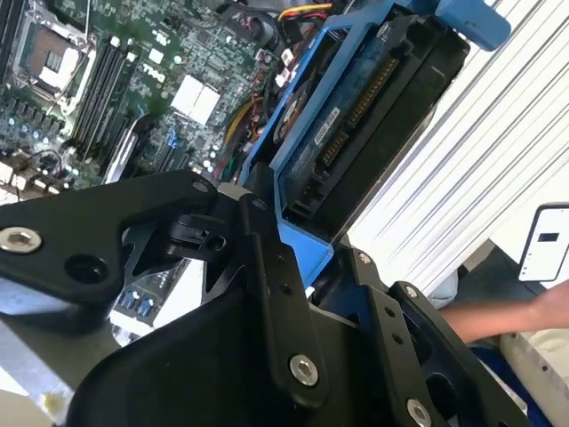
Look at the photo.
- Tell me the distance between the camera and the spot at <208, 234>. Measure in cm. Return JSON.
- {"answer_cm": 10}
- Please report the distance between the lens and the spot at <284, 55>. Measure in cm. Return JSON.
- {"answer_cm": 36}
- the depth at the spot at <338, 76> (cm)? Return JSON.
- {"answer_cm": 14}
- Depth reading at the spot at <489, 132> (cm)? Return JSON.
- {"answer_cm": 45}
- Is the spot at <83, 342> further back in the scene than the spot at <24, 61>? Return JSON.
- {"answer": false}
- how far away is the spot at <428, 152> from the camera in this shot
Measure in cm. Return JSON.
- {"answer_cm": 46}
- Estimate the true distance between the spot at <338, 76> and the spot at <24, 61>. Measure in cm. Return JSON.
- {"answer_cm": 43}
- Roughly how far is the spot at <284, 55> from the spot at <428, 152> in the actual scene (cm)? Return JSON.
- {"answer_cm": 23}
